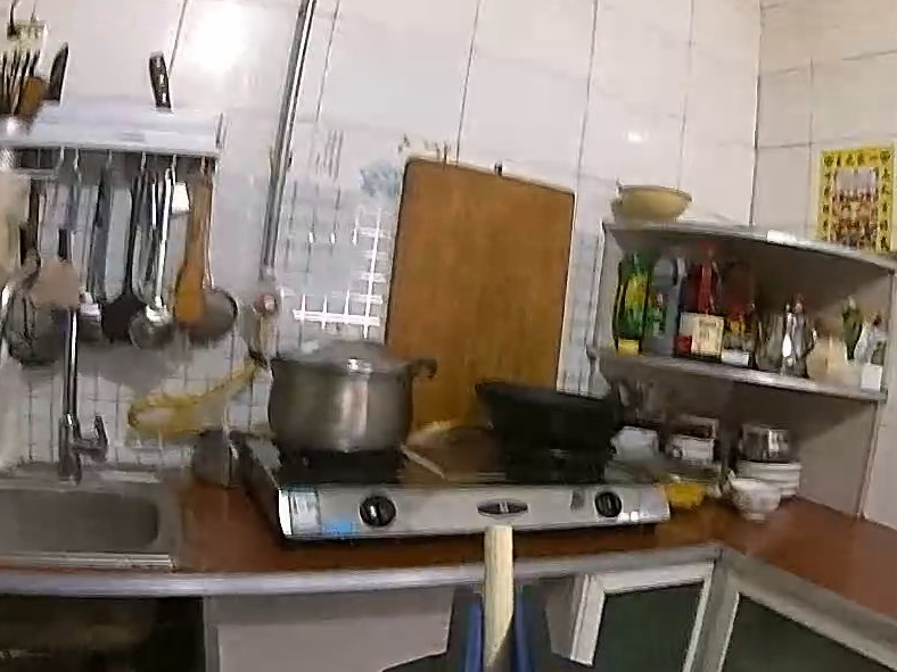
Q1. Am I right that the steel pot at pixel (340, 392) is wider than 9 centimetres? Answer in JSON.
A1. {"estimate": true}

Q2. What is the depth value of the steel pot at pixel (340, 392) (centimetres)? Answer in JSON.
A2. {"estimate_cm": 107.7}

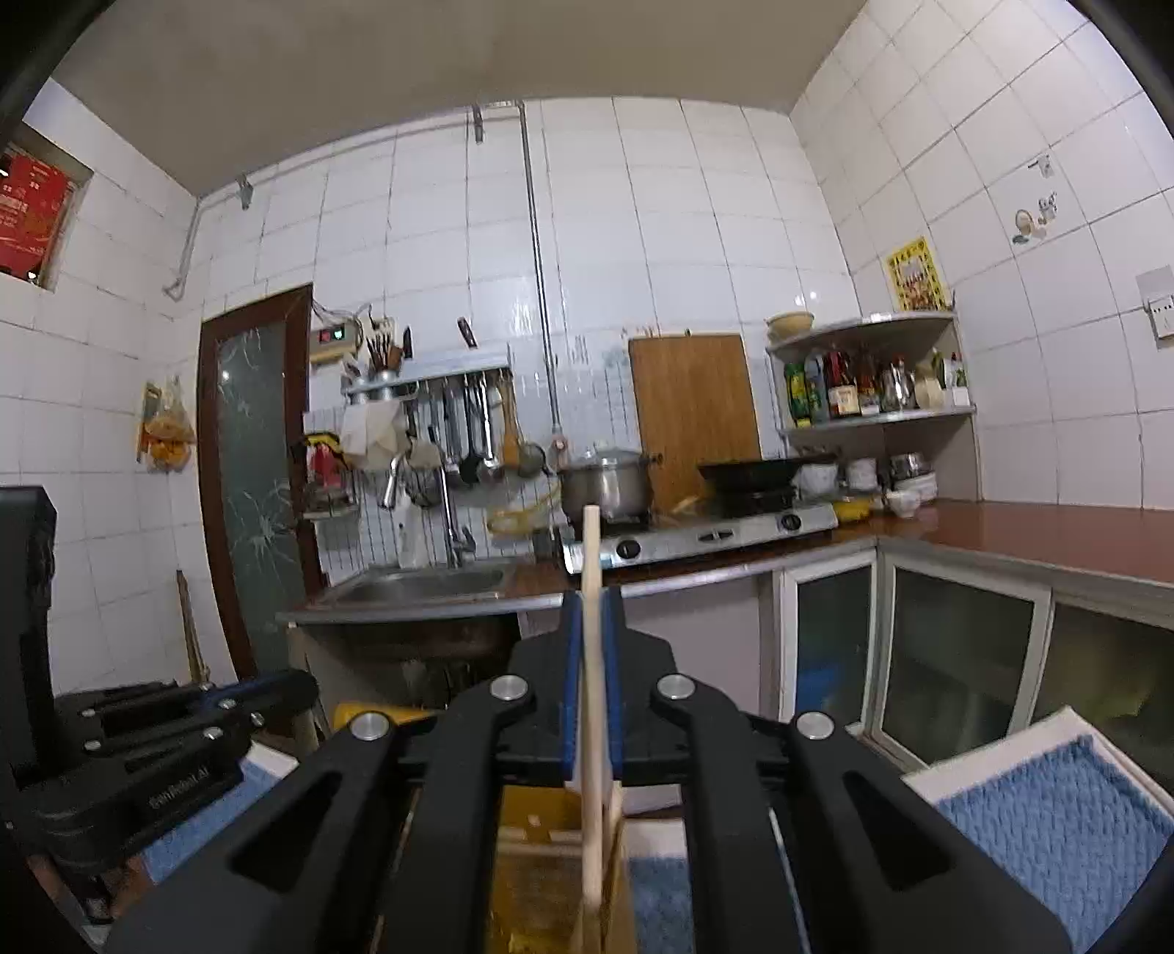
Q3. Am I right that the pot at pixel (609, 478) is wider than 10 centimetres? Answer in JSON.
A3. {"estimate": true}

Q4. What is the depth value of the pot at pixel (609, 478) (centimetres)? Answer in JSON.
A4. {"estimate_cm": 112.4}

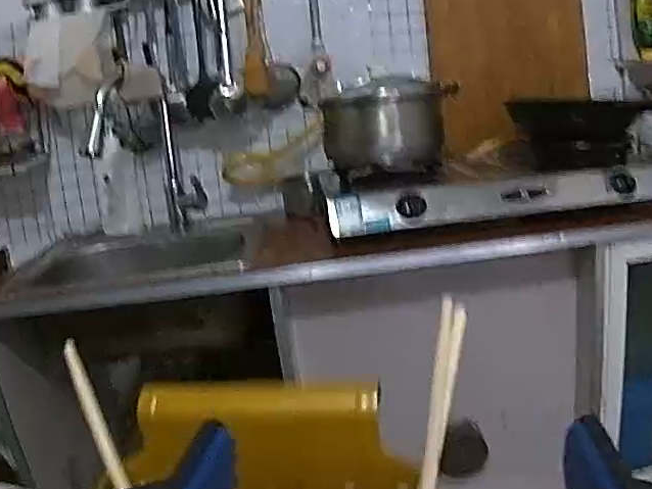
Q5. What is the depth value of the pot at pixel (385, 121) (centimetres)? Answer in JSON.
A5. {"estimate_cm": 117.7}

